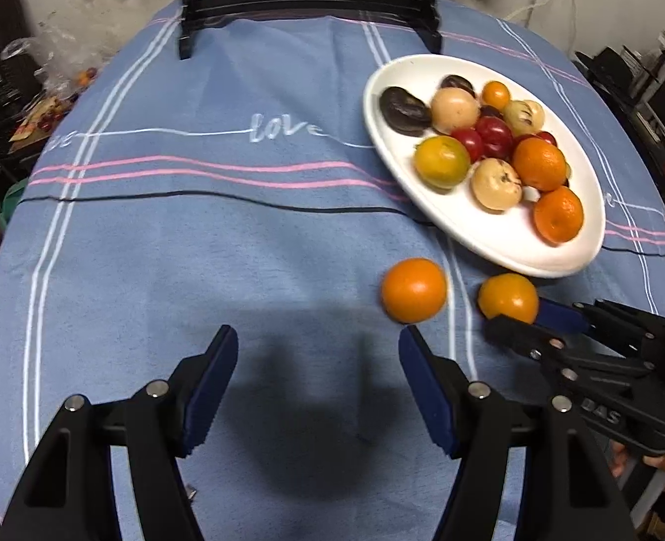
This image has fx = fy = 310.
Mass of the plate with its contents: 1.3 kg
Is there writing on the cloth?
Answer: Yes, the cloth has the word "love" on it.
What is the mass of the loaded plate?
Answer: 1.3 kg
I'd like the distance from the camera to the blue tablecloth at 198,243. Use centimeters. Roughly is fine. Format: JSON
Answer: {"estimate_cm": 18}
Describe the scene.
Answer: A table is covered with a blue cloth that has white, pink and black lines. A white oval plate holds assorted round, fruit-like items, and two more orange ones are outside it. Black gripper jaws reach in from the bottom and right.
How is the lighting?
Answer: Fairly even, with soft shadows.
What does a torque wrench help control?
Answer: How tightly a fastener is turned.
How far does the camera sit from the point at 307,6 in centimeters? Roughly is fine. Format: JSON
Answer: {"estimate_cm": 30}
